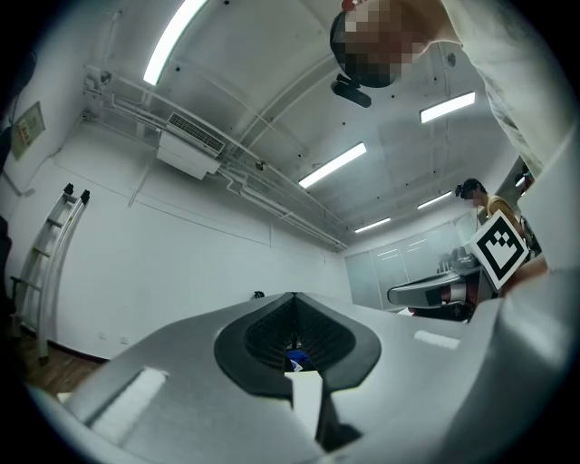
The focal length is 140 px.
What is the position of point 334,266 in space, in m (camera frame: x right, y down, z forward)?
(1.917, 1.876, 7.204)

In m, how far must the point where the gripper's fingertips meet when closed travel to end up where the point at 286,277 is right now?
4.411

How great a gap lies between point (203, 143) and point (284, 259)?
3.821m

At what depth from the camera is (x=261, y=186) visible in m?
4.455

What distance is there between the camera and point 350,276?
7574 millimetres

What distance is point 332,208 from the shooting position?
260.36 inches

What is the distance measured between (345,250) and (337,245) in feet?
4.189

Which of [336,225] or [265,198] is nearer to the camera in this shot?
[265,198]

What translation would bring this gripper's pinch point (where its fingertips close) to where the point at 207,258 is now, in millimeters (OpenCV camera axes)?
(-1993, 525, 2544)

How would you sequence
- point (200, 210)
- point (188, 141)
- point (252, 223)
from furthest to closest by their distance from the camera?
point (252, 223), point (200, 210), point (188, 141)

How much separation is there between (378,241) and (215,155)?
26.262 feet

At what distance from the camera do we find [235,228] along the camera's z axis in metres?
3.506

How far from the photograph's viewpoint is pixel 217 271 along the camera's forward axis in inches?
107.23

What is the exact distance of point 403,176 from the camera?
4.796 m

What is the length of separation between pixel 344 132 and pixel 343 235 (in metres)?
6.343

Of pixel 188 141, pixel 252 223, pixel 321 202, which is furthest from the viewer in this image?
pixel 321 202

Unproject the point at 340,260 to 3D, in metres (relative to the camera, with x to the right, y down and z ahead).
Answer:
(2.484, 1.726, 8.103)

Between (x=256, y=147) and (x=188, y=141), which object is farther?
(x=256, y=147)

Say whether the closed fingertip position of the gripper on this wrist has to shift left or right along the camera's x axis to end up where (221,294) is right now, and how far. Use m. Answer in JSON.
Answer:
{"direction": "left", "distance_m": 1.659}

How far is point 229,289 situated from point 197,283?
723mm

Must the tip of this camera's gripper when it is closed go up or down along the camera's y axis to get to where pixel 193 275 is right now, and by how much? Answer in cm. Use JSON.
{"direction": "down", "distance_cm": 80.2}

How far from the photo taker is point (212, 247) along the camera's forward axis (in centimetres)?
283.8

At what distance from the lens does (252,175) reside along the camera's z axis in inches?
138.79

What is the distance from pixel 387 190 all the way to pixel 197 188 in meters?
7.182

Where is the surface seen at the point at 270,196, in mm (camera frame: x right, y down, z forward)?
(-1050, -1322, 4962)

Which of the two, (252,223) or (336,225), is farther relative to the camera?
(336,225)

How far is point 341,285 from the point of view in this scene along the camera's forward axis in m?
6.911
